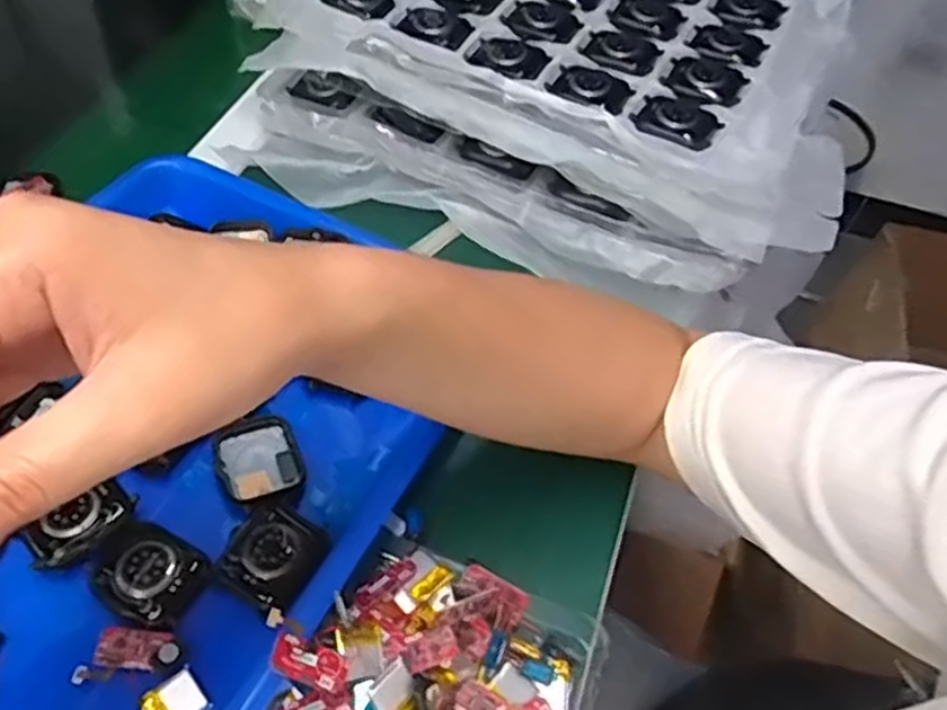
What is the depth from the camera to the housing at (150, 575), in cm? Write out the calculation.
Opposite edges: (101, 545), (190, 604)
Actual span across the line of sight: about 4.4 cm
Apparent span = sqrt((190 - 101)^2 + (604 - 545)^2) = 107 px
Focal length: about 780 px
Depth = focal length * actual span / apparent span = 780 * 4.4 / 107 = 32.1 cm
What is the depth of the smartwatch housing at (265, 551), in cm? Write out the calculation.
Opposite edges: (301, 516), (241, 597)
Actual span across the line of sight: about 4.3 cm
Apparent span = sqrt((301 - 241)^2 + (597 - 516)^2) = 101 px
Depth = focal length * actual span / apparent span = 780 * 4.3 / 101 = 33.2 cm
